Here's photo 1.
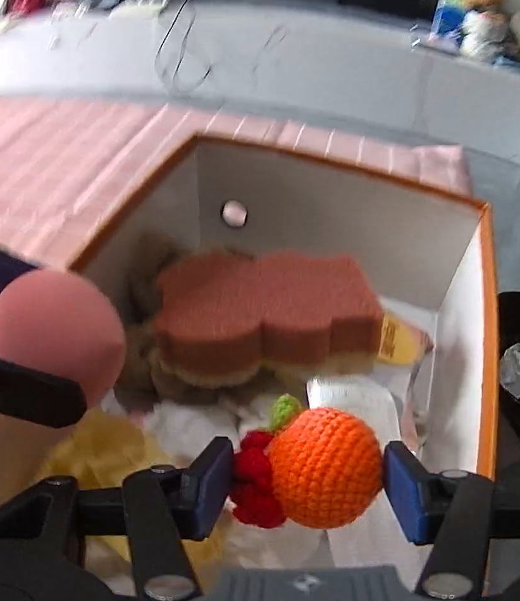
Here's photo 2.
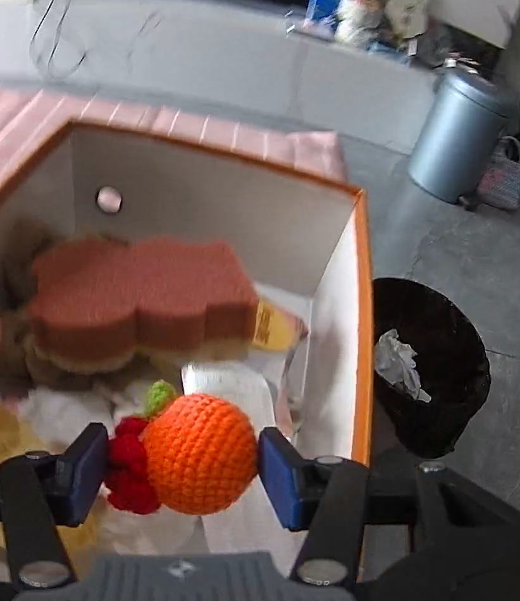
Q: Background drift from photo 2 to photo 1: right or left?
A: Right.
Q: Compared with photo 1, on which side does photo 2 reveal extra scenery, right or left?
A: Right.
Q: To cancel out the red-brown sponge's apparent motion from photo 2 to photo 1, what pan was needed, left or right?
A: Right.
